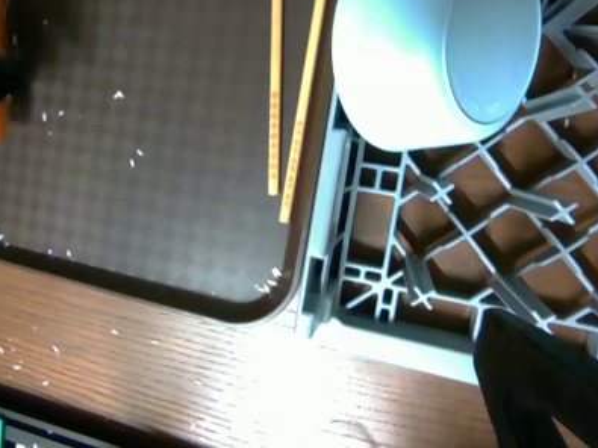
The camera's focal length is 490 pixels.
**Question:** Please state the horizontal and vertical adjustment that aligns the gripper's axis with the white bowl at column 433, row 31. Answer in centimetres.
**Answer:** 8.5 right, then 4.0 up

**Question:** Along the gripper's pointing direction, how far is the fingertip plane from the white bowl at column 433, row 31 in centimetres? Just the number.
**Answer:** 14.3

